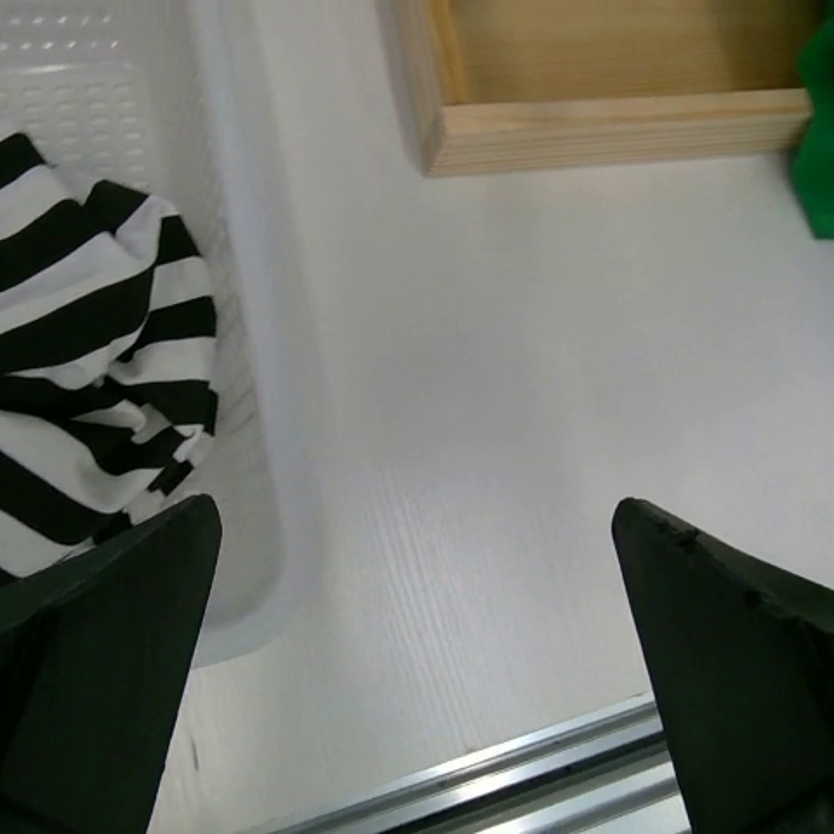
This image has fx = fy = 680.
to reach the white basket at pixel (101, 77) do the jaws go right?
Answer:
No.
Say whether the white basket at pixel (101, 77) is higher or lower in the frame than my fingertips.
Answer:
The white basket at pixel (101, 77) is higher in the frame.
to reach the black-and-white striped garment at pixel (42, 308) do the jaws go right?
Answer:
No.
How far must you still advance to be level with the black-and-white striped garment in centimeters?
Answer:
Only counting the approach direction, the black-and-white striped garment is forward of the fingertip plane by 10.7 centimetres.
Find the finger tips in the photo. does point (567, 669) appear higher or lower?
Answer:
Point (567, 669) is lower in the photo.
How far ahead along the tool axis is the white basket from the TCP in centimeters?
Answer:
The fingertips would draw level with the white basket after a forward move of 30.0 centimetres.
